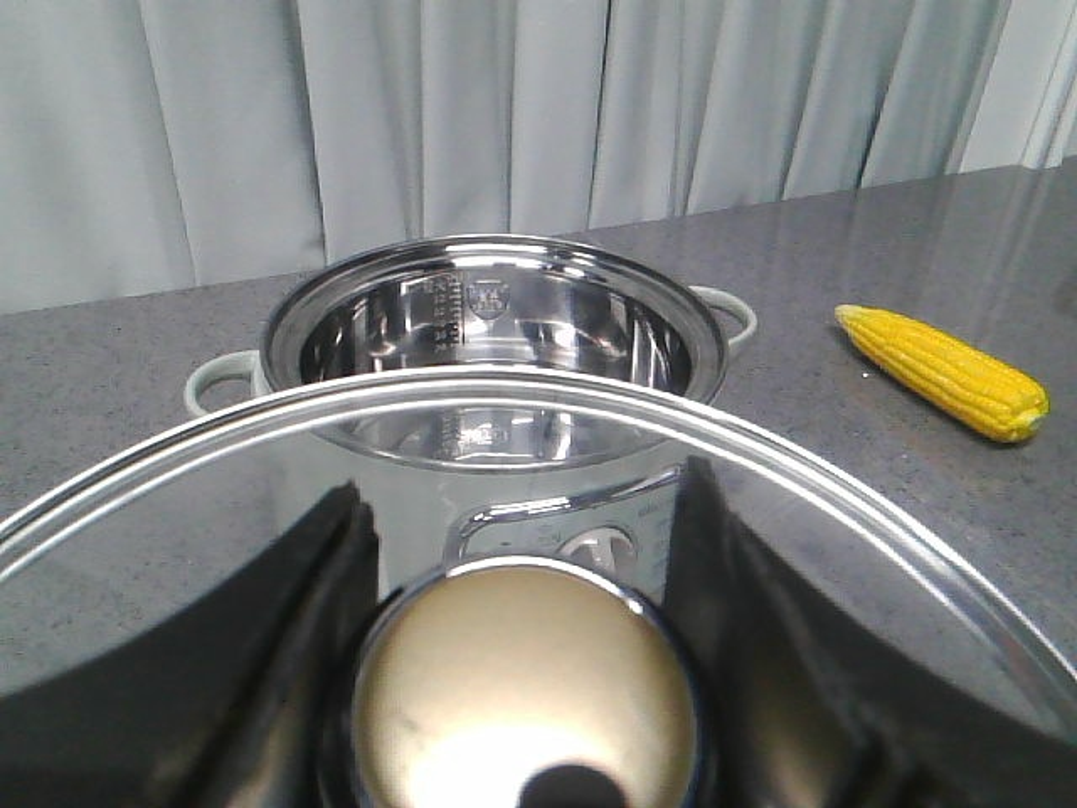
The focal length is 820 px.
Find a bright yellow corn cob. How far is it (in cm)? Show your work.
Position in the image: (963, 379)
Endpoints: (835, 308), (1039, 424)
Size in pixels = √((1039 - 835)² + (424 - 308)²) = 235 px
Physical size ≈ 18.1 cm
Depth = focal length × physical size / size in pixels = 820 × 18.1 / 235 = 63.2 cm
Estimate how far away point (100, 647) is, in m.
0.40
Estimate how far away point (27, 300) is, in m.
0.69
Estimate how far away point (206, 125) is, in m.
0.67
